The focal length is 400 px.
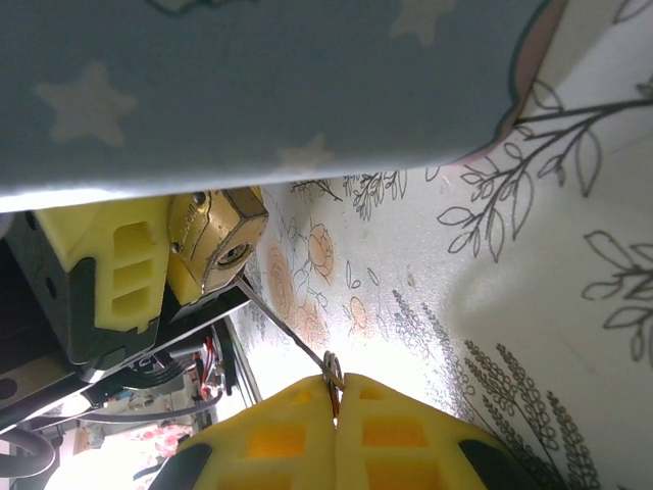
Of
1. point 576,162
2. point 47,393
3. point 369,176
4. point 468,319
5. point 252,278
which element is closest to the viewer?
point 576,162

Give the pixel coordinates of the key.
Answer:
(284,327)

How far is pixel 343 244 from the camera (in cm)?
10.7

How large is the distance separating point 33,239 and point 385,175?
0.08 metres

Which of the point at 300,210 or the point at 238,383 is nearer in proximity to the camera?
the point at 300,210

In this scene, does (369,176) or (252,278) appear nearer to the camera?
(369,176)

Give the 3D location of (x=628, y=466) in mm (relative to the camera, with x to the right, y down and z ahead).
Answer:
(34, 25, 45)

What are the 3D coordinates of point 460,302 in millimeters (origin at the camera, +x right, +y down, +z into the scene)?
(22, 10, 67)

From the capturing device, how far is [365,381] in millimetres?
85

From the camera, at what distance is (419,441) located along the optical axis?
0.07 metres

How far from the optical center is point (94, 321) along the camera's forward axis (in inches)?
3.98

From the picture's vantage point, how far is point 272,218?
167mm

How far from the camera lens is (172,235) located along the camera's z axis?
98 millimetres

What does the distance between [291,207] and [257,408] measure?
0.267 feet

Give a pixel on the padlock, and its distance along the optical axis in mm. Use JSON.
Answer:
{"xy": [214, 245], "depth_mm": 89}

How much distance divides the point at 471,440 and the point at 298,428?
29 millimetres

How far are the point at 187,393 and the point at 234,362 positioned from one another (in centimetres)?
110.2

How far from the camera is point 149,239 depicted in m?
0.10

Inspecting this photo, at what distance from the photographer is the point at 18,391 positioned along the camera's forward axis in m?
0.12
